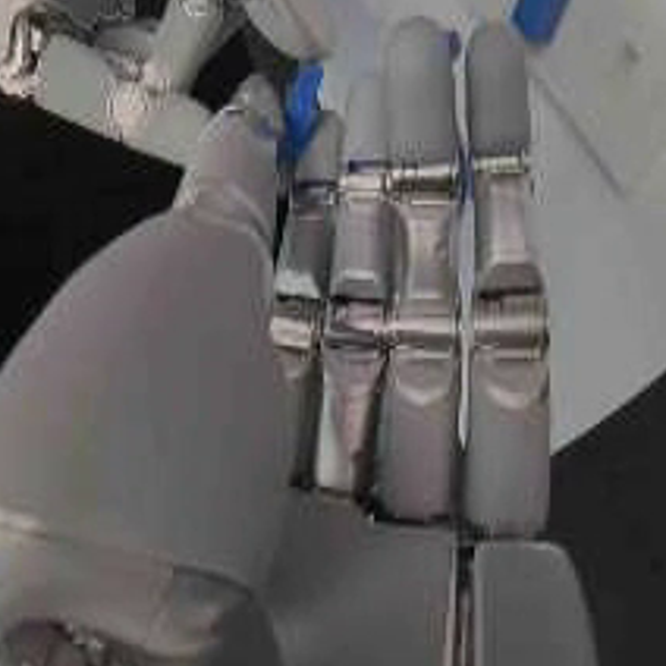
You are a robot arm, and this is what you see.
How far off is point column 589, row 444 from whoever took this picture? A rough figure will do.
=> About 19 centimeters.
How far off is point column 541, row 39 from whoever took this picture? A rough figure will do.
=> About 15 centimeters.
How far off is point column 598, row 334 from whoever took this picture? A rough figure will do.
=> About 17 centimeters.
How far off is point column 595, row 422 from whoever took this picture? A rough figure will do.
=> About 18 centimeters.
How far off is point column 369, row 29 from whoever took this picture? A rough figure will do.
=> About 27 centimeters.
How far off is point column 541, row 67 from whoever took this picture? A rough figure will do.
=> About 16 centimeters.
